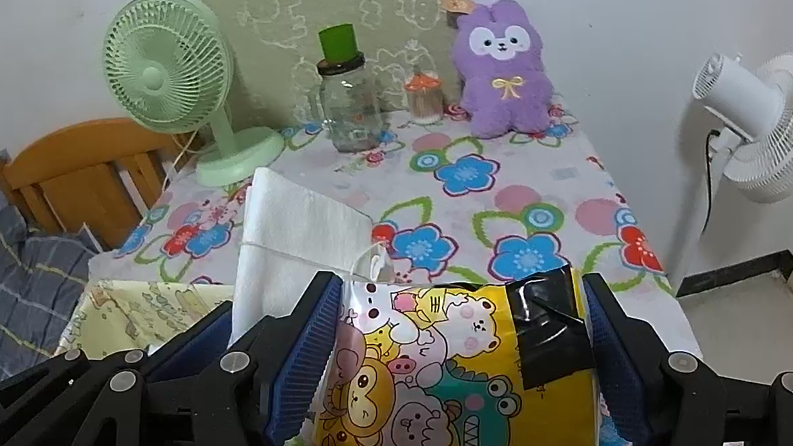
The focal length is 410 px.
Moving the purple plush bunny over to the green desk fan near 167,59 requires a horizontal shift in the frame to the left.
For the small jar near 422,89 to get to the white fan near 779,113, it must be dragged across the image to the right.
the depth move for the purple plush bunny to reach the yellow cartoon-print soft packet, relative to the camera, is closer
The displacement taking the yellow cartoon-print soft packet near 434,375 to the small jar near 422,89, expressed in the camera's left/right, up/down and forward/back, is 5 cm to the left, 18 cm up and 53 cm forward.
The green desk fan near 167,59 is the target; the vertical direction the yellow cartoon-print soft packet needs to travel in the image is up.
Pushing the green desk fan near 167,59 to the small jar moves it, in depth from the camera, farther
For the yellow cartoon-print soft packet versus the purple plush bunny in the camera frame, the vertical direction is down.
